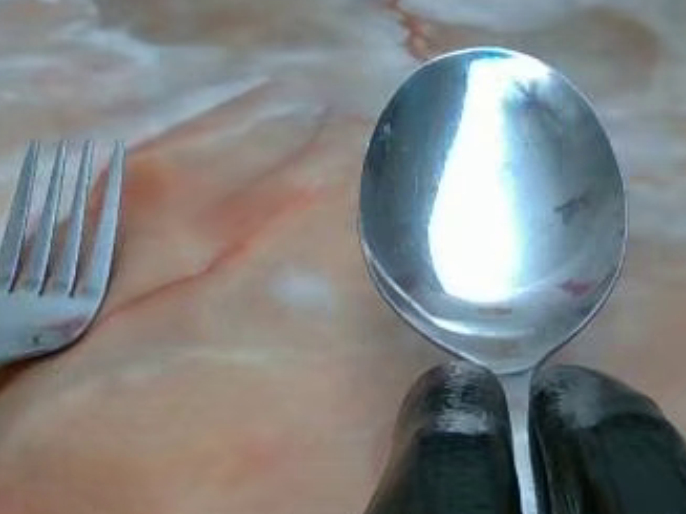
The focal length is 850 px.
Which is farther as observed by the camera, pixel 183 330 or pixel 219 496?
pixel 183 330

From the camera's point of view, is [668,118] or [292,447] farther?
[668,118]

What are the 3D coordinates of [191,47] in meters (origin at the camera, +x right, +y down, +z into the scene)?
(-0.045, -0.062, 0.267)

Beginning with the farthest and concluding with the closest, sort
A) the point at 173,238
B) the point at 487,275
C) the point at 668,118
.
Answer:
the point at 668,118 → the point at 173,238 → the point at 487,275

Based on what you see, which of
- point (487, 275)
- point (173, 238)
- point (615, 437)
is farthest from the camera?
point (173, 238)

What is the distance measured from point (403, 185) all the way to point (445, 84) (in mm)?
17

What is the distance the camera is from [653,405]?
84 mm

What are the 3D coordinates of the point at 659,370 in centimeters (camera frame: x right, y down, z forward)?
(5.5, 2.0, 14.2)

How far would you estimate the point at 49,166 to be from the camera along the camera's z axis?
0.209 metres

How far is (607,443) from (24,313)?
0.122 m

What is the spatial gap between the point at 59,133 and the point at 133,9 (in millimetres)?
86

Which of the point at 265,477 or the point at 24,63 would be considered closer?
the point at 265,477

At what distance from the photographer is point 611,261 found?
0.131 meters

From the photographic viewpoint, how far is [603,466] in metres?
0.071

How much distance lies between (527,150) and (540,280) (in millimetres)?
21

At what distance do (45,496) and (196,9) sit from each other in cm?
19.8

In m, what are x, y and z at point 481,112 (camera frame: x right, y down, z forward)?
(0.022, -0.022, 0.134)

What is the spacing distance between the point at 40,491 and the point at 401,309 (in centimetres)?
6.2

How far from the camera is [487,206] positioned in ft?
0.433

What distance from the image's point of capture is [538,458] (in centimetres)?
8.9

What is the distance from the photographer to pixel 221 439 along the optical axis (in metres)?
0.139

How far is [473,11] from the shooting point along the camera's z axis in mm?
285

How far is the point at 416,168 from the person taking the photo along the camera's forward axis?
0.445ft
